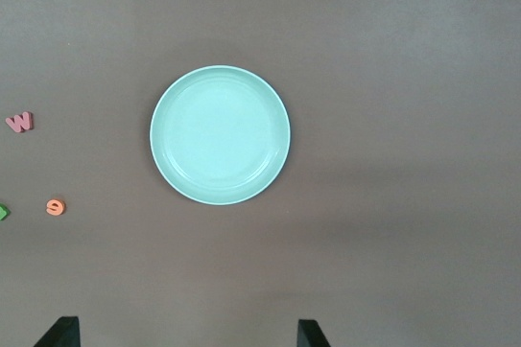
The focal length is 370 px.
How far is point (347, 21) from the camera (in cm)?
50.3
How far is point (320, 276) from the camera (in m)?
0.620
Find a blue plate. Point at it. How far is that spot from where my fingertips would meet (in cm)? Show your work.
Where the fingertips would meet: at (191, 328), depth: about 16.4 cm
Blue plate: at (219, 128), depth: about 54.2 cm
Ahead = object depth - fingertip depth = 54.2 - 16.4 = 37.8 cm
Right of the fingertips: about 1.5 cm
Down from the fingertips: about -15.4 cm
Total distance = sqrt(ahead^2 + right^2 + down^2) = sqrt(37.8^2 + 1.5^2 + (-15.4)^2) = 40.8 cm
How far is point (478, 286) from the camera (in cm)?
62.7
